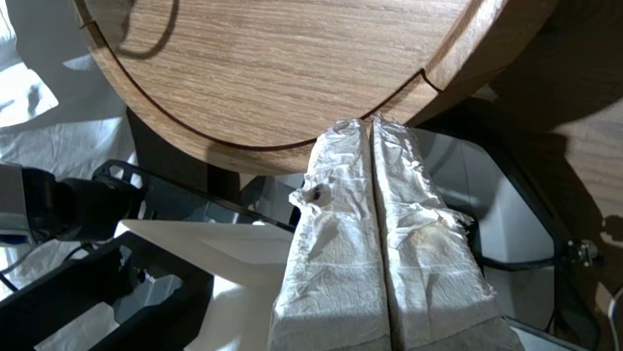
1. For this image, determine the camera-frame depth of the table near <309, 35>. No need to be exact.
From where the picture was taken, the table near <309, 35> is about 10 in away.
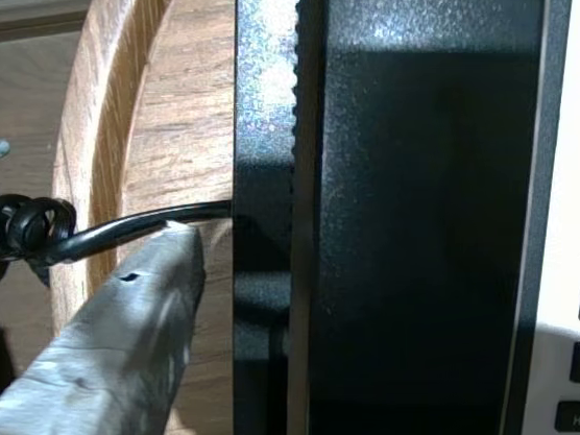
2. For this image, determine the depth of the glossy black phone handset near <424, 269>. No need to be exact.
From where the picture was taken, the glossy black phone handset near <424, 269> is about 4 in away.
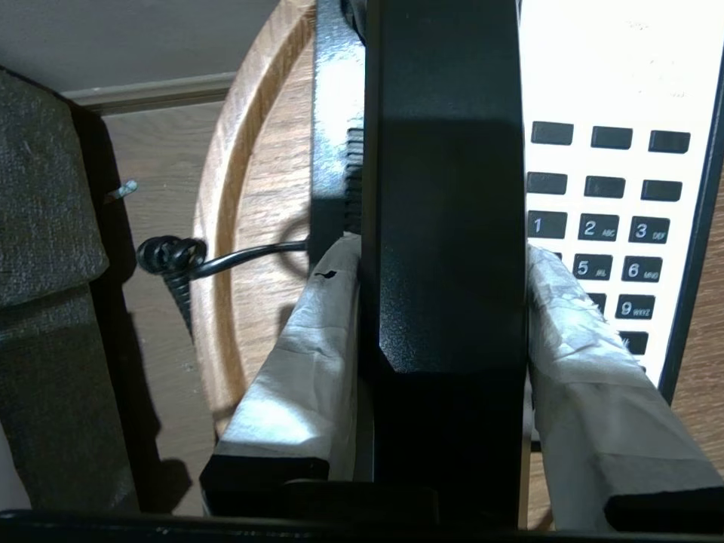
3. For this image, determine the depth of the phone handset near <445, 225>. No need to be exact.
From where the picture was taken, the phone handset near <445, 225> is about 4 in away.
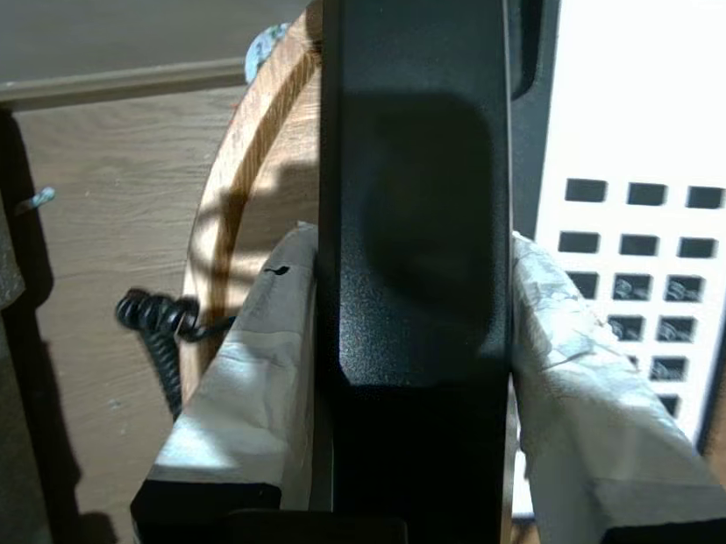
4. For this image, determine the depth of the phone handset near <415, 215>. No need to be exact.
From where the picture was taken, the phone handset near <415, 215> is about 4 in away.
